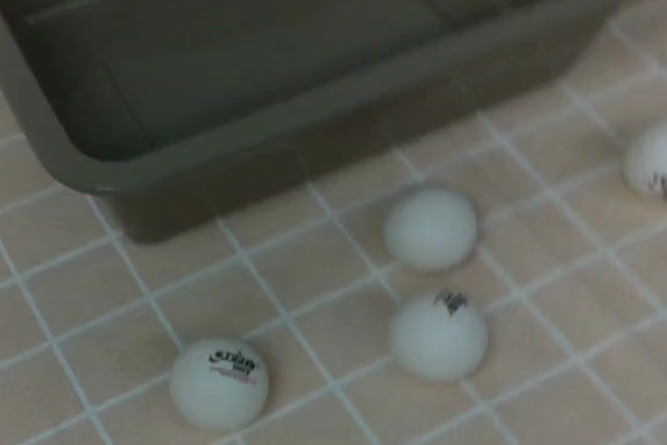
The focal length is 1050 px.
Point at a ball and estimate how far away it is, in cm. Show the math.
Position in the image: (221, 381)
Endpoints: (169, 385), (268, 385)
Apparent size = 268 - 169 = 99 px
True size ≈ 3.8 cm
Depth = focal length · true size / apparent size = 1050 · 3.8 / 99 = 40.3 cm
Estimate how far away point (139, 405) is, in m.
0.419
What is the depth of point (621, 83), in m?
0.497
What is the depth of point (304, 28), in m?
0.514
